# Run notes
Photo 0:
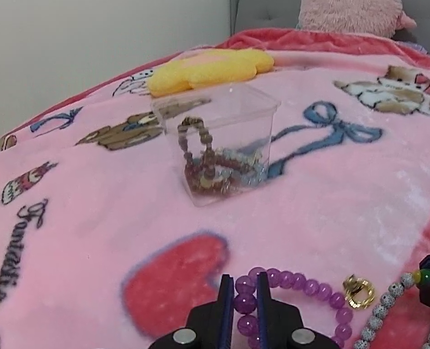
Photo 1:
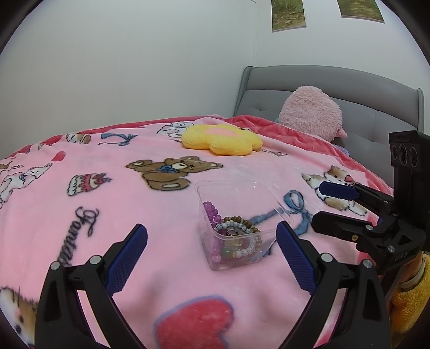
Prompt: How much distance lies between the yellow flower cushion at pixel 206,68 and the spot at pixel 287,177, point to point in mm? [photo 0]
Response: Approx. 417 mm.

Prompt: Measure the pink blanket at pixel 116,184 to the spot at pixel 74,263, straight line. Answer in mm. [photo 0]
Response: Approx. 111 mm.

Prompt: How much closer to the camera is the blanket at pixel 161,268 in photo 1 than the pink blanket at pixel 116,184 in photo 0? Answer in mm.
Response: 127 mm.

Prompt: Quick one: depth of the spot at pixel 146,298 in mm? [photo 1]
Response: Approx. 125 mm.

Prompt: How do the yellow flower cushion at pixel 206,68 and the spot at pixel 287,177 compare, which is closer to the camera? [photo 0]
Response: The spot at pixel 287,177.

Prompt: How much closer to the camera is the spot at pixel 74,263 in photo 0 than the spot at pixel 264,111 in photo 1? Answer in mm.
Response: 969 mm.

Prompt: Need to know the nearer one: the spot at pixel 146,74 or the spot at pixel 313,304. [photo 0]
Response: The spot at pixel 313,304.

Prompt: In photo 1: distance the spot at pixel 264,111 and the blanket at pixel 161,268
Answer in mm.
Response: Approx. 1274 mm.

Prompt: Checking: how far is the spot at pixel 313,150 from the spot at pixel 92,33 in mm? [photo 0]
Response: Approx. 1234 mm.

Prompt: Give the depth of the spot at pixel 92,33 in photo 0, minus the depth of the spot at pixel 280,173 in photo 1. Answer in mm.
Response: 673 mm.

